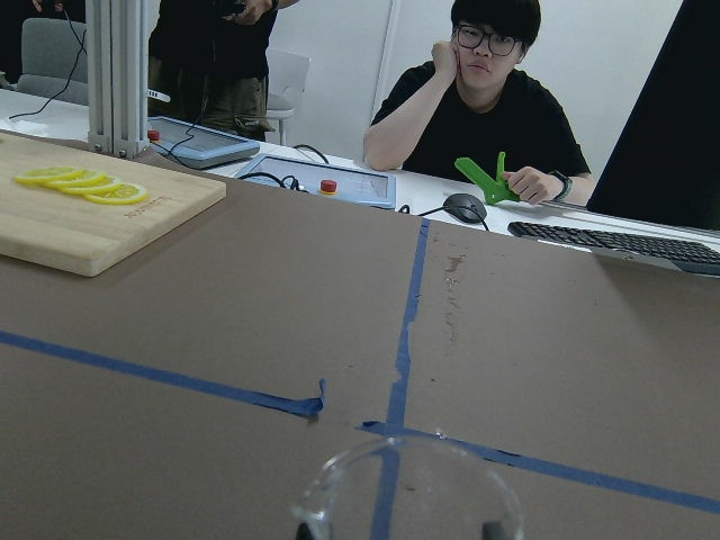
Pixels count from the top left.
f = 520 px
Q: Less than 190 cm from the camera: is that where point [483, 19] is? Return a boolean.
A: True
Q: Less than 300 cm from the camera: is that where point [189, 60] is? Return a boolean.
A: True
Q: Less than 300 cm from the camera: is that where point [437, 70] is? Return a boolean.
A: True
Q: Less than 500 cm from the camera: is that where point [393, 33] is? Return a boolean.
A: True
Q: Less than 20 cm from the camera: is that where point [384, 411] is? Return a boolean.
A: False
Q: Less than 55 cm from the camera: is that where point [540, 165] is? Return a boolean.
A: False
